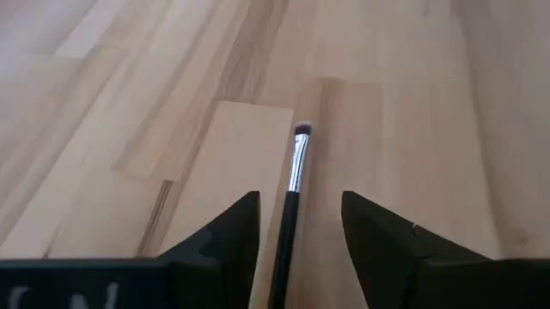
Depth-wise, which is further back, point (261, 106) or point (185, 246)? Tell me briefly.
point (261, 106)
Compared with the brush at (292, 185), is point (101, 39) closer to the camera? Reply YES or NO.
NO.
Depth ordering question: point (134, 71) in front of point (522, 140) relative to the camera? Reply YES or NO.
NO.
Taking 7.6 cm as the threshold, is point (453, 142) beyond it from the camera? Reply YES or NO.
YES.
